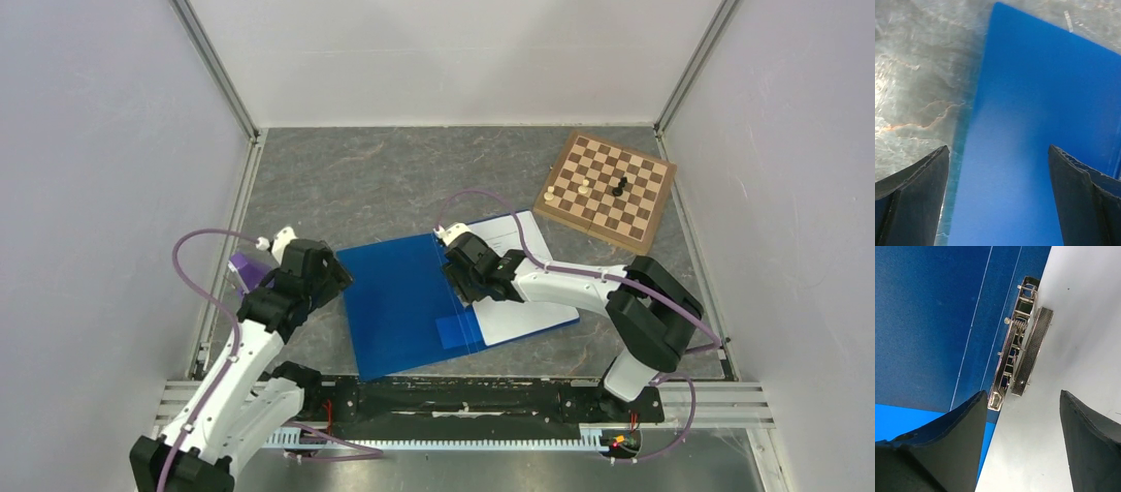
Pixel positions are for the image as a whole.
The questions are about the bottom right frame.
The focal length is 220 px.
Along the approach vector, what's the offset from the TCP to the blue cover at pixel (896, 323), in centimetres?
roughly 4.0cm
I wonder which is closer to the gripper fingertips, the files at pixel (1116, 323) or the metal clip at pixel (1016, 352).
the metal clip
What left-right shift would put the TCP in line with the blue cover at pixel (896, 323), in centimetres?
left by 8.9cm
